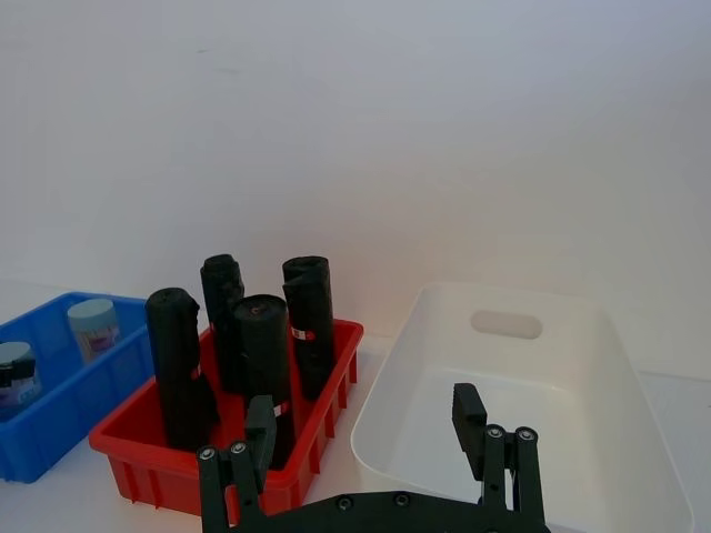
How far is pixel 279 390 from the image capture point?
363 mm

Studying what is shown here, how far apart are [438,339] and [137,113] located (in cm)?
50.3

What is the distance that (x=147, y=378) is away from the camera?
20.29 inches

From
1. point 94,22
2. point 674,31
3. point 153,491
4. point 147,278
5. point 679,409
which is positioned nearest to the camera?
point 153,491

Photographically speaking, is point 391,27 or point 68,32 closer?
point 391,27

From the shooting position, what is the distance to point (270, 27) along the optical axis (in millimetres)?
510

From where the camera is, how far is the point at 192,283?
26.87 inches

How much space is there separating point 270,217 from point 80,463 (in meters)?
0.349

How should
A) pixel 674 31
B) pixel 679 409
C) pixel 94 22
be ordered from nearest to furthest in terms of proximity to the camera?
pixel 674 31, pixel 679 409, pixel 94 22

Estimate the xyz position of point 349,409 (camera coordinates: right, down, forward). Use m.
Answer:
(-0.005, 0.156, 0.480)

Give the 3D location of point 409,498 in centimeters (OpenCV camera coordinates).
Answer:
(1.4, 6.0, 11.2)

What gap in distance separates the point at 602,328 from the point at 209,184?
1.686 ft

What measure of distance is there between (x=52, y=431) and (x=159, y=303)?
17.5 centimetres

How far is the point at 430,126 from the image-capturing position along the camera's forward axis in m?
0.496

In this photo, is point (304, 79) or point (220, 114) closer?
point (304, 79)

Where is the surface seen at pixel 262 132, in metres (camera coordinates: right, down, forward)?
(-0.116, -0.172, 0.559)

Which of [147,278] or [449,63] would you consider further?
[147,278]

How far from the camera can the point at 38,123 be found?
64.7 centimetres

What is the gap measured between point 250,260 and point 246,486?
1.727 ft

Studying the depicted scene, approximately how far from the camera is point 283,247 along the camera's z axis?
2.003 ft

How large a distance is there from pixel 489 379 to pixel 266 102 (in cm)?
43.2

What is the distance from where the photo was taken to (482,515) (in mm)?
107

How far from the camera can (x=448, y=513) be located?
108mm
